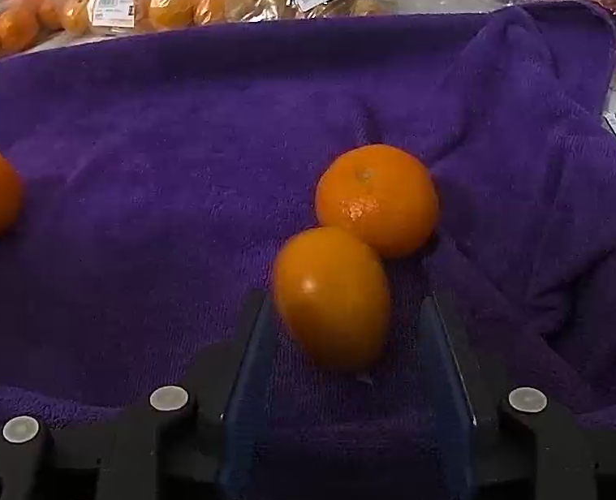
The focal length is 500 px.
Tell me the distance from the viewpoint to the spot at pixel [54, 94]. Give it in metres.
0.259
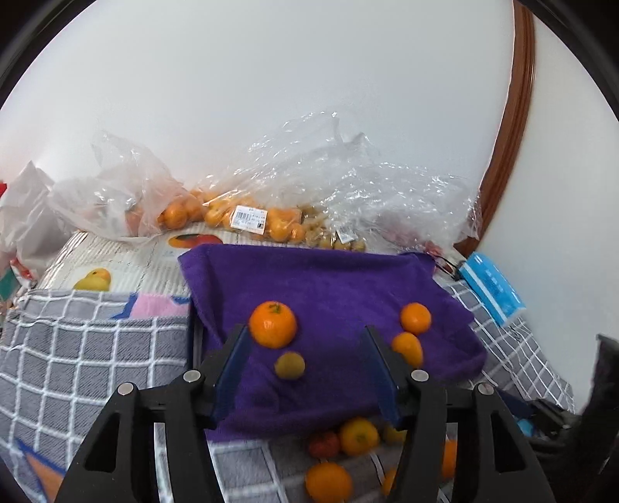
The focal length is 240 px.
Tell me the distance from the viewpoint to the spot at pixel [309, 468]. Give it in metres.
0.132
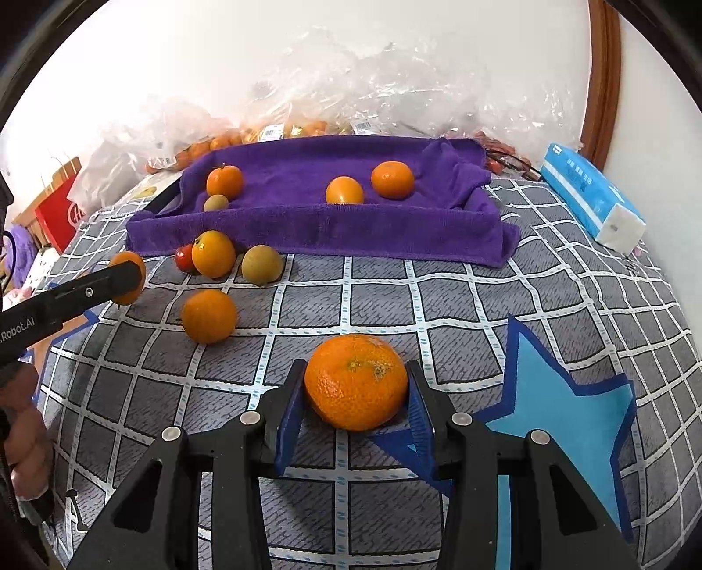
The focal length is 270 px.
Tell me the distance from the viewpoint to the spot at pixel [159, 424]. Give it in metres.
0.102
